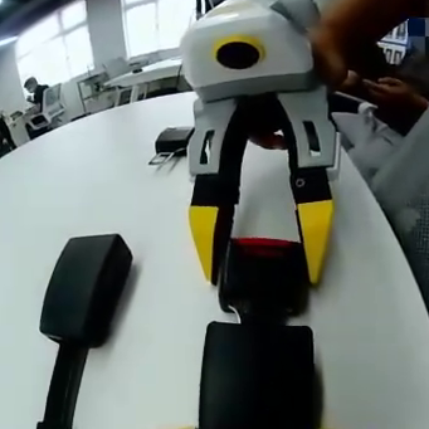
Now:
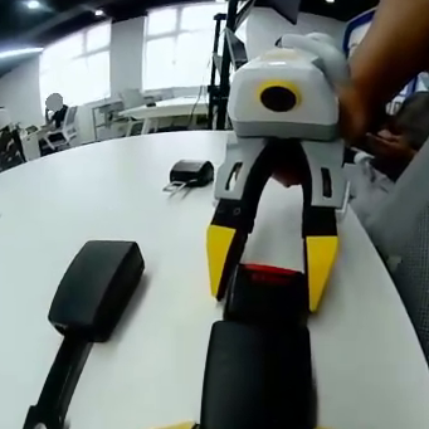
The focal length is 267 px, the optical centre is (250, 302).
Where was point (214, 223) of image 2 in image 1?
[194, 203]
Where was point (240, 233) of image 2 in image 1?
[225, 210]
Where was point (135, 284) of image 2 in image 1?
[124, 279]
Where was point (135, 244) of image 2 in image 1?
[118, 237]
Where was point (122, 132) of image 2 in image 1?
[111, 102]
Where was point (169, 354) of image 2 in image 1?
[164, 352]
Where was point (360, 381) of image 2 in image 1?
[366, 369]
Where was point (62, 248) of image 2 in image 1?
[50, 243]
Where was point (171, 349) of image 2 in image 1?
[166, 346]
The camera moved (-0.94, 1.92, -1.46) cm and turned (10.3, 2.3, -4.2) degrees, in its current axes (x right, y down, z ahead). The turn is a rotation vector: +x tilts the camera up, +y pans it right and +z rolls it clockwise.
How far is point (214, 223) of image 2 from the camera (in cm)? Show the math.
In image 1: (194, 203)
Lens distortion: too large to triangulate
Estimated depth ~ 17.8 cm
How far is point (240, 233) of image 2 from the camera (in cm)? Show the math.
In image 1: (225, 210)
Lens distortion: too large to triangulate
Estimated depth ~ 17.8 cm
